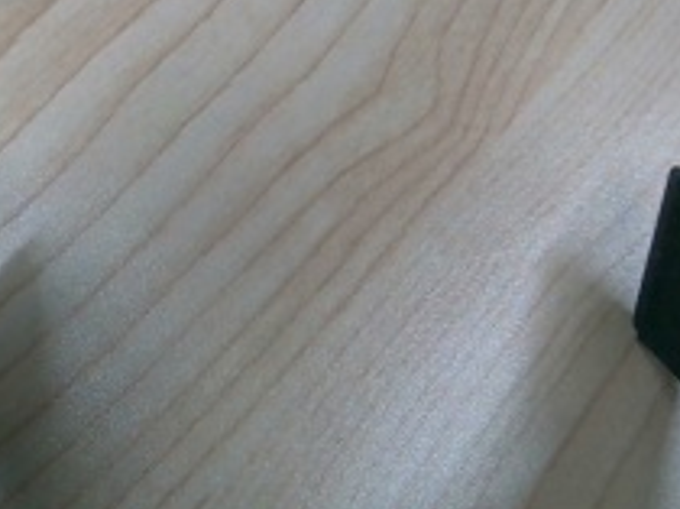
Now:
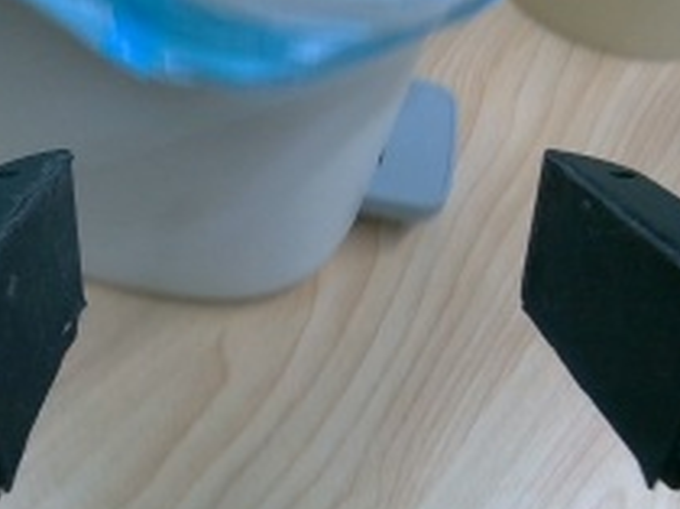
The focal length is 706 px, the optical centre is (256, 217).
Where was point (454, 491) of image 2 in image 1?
[590, 83]
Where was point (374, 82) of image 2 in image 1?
out of view
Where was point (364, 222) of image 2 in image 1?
out of view
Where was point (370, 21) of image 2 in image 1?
out of view
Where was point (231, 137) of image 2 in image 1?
out of view
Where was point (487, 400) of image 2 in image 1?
out of view
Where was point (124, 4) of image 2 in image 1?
out of view
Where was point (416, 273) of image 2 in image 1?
out of view
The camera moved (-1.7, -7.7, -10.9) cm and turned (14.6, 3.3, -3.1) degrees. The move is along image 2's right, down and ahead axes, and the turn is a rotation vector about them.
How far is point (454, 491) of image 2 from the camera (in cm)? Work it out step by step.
In image 1: (590, 83)
Lens distortion: small
Without the rotation = (590, 83) rotated by (-14.6, -3.3, 3.1) degrees = (539, 282)
Parallax in y = 282 - 491 = -209 px
Pixels from centre = 282 - 217 = 65 px
Depth = (focal length × move down - pixels from centre × move ahead) / parallax = (706 × (-7.7) - 65 × (-10.9)) / (-209) = (-5436.2 - (-708.5)) / (-209) = -4727.7 / (-209) = 22.6 cm
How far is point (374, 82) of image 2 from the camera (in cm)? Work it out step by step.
In image 1: out of view, so can't triangulate
Estimated depth ≈ 17.8 cm
